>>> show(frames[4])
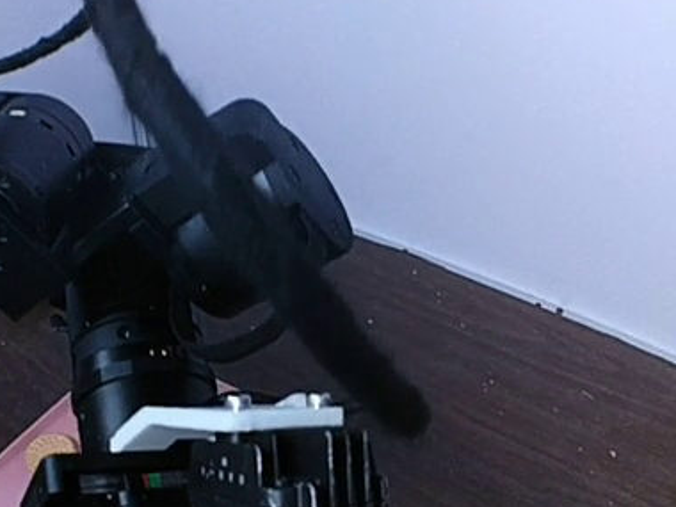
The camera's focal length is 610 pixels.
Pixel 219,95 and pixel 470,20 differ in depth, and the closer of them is pixel 470,20.
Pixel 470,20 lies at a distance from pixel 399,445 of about 42 cm.
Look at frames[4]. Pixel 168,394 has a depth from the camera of 21 cm.
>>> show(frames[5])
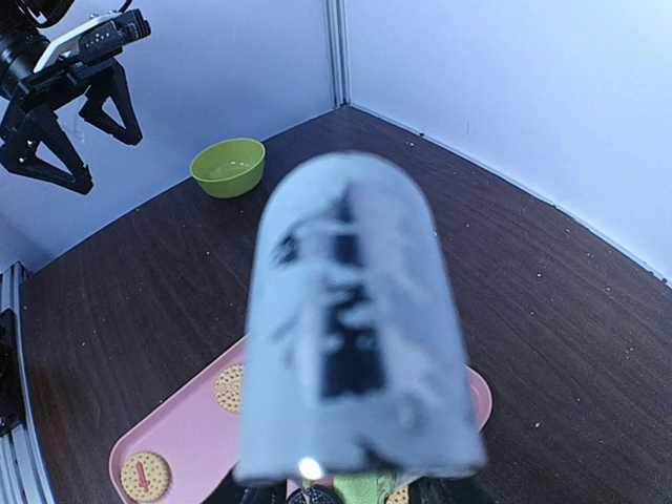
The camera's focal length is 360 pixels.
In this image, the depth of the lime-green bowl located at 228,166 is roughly 53 cm.
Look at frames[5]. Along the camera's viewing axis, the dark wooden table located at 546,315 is 34 cm out.
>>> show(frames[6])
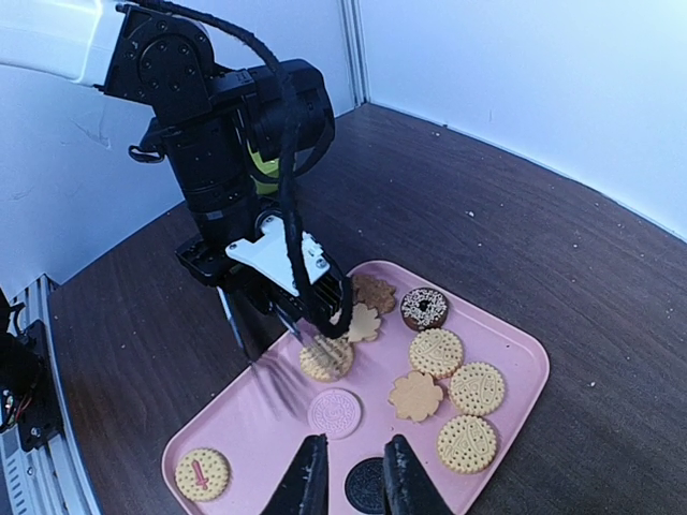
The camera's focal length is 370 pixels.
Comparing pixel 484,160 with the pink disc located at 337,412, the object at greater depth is pixel 484,160.
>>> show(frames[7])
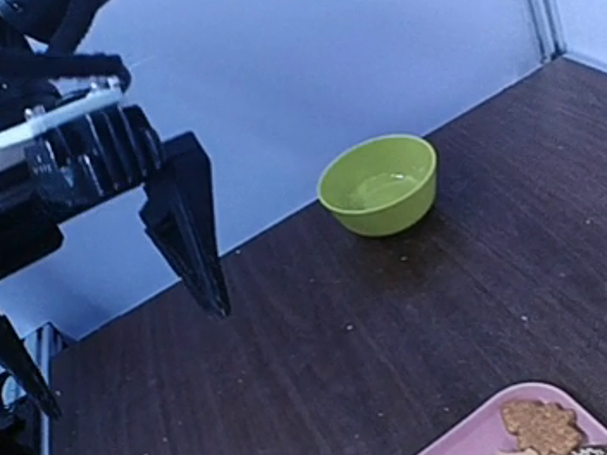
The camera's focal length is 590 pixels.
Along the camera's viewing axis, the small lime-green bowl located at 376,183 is 57 cm out.
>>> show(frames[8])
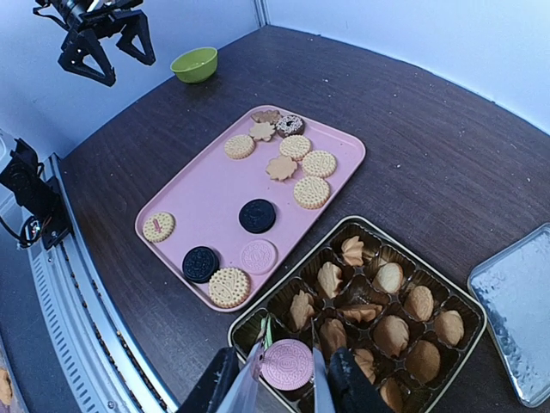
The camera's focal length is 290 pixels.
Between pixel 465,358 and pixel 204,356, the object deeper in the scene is pixel 204,356.
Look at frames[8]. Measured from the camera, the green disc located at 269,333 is 25 cm away.
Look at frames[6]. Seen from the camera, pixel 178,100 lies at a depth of 20 cm.
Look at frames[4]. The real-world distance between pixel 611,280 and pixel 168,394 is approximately 55 cm.
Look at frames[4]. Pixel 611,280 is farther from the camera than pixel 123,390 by 42 cm.
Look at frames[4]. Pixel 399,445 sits 49 cm from the camera.
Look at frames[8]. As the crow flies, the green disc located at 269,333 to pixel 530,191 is 42 cm.
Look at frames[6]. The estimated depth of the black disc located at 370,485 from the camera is 23 cm.
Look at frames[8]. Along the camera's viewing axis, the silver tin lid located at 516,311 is 24 cm out.
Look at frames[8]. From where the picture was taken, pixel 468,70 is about 47 cm away.
